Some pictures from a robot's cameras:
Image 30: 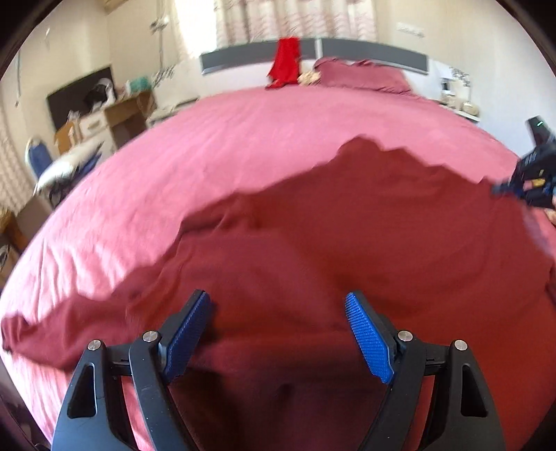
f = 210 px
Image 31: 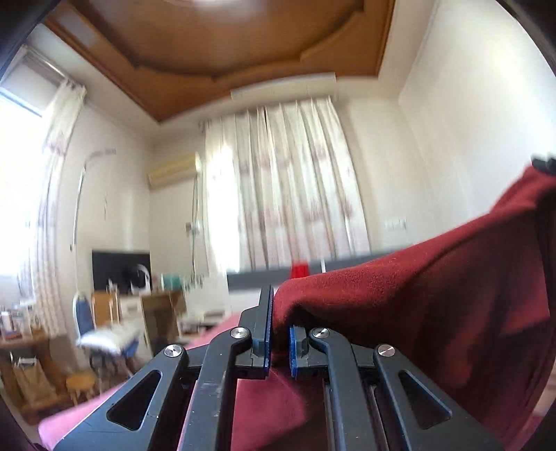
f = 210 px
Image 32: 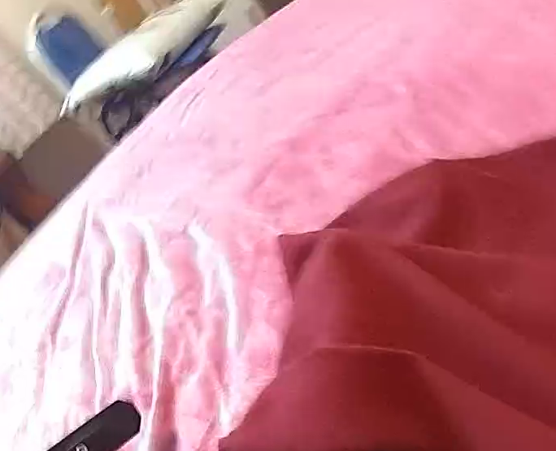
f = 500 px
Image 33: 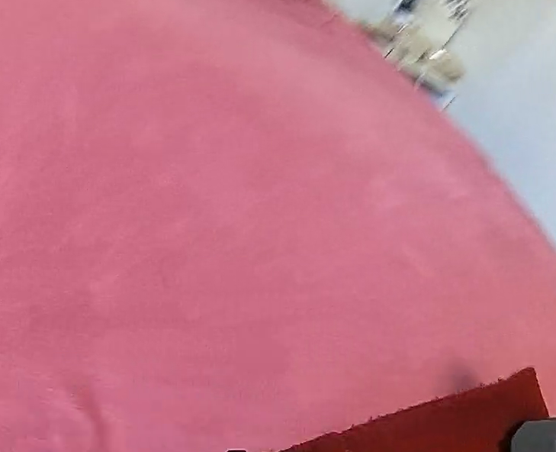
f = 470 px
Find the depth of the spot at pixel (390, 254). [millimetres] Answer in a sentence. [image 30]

The range from the camera to the spot at pixel (390, 254) is 142 mm.

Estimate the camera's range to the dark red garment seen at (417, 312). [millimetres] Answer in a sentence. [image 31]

The depth of the dark red garment seen at (417, 312) is 97 mm.

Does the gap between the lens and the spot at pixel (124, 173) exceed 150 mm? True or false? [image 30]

True.

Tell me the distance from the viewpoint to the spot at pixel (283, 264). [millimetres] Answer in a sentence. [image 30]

Along the camera's viewing axis, the spot at pixel (283, 264) is 134 mm out.

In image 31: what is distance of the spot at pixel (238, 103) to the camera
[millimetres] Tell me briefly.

The spot at pixel (238, 103) sits 2241 mm from the camera.

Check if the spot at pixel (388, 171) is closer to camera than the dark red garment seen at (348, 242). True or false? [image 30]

False.

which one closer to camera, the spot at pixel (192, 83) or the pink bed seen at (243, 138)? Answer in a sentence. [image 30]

In the depth comparison of the spot at pixel (192, 83) and the pink bed seen at (243, 138), the closer one is the pink bed seen at (243, 138).

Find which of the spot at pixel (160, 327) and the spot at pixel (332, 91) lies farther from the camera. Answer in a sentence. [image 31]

From the camera's viewpoint, the farther of the spot at pixel (160, 327) and the spot at pixel (332, 91) is the spot at pixel (332, 91).

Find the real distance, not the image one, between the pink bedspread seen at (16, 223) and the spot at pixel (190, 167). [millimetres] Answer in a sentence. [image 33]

The Euclidean distance from the pink bedspread seen at (16, 223) to the spot at pixel (190, 167) measures 139 mm.

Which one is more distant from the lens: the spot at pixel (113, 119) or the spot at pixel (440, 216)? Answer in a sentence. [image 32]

Of the spot at pixel (113, 119) and the spot at pixel (440, 216), the one farther from the camera is the spot at pixel (113, 119).

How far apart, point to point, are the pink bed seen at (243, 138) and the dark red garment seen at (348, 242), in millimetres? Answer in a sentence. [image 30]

In the real scene, the pink bed seen at (243, 138) and the dark red garment seen at (348, 242) are separated by 317 mm, point to point.

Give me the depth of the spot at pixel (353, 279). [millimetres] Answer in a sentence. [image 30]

The camera sees the spot at pixel (353, 279) at a depth of 131 mm.

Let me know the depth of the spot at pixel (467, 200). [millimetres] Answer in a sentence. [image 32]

The spot at pixel (467, 200) appears at a camera distance of 278 mm.

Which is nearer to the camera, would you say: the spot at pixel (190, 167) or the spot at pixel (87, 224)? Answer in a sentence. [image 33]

When the spot at pixel (190, 167) and the spot at pixel (87, 224) are compared by distance to the camera, the closer is the spot at pixel (87, 224).

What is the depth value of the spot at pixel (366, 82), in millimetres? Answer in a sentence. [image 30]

The range from the camera to the spot at pixel (366, 82) is 1097 mm.

